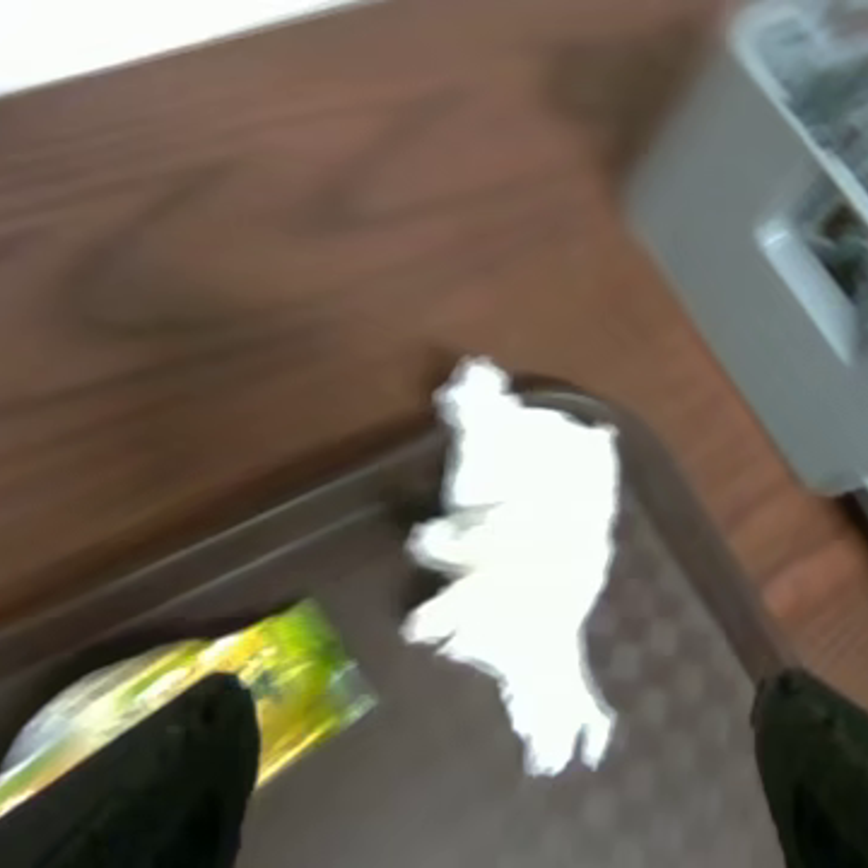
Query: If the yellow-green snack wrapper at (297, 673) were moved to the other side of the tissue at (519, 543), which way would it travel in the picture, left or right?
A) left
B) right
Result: B
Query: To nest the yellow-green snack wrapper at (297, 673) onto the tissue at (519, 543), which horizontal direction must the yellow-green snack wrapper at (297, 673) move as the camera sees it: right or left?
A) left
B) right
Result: B
